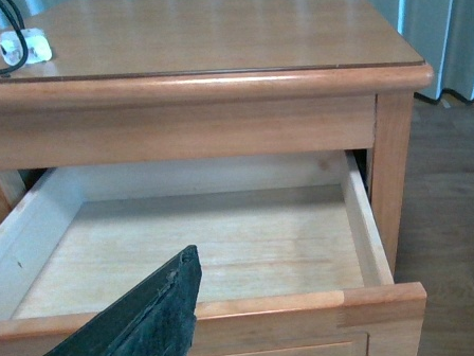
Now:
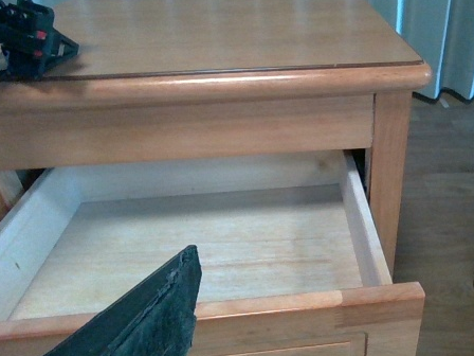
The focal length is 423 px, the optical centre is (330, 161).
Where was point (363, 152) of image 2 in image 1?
[365, 152]
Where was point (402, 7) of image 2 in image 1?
[404, 8]
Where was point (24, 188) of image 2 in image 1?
[27, 187]
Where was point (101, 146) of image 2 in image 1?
[103, 146]
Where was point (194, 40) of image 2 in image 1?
[196, 41]
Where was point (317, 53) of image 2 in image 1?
[319, 53]
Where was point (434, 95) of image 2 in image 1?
[435, 96]
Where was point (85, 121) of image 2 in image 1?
[87, 121]
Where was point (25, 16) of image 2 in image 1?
moved
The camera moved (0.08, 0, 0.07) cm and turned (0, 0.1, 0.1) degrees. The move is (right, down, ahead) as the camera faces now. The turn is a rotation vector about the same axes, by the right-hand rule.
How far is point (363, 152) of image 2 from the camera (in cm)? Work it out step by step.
Same point in image 1: (365, 152)
Lens distortion: small
Without the rotation = (365, 152) rotated by (0, -0.1, -0.1) degrees = (364, 152)
Parallax in x = 364 - 363 = 1 px, too small to triangulate
Depth ~ 47.5 cm
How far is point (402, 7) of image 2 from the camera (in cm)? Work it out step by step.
Same point in image 1: (404, 8)
Lens distortion: small
Without the rotation = (404, 8) rotated by (0, -0.1, -0.1) degrees = (403, 8)
Parallax in x = 403 - 402 = 1 px, too small to triangulate
Depth ~ 131.8 cm
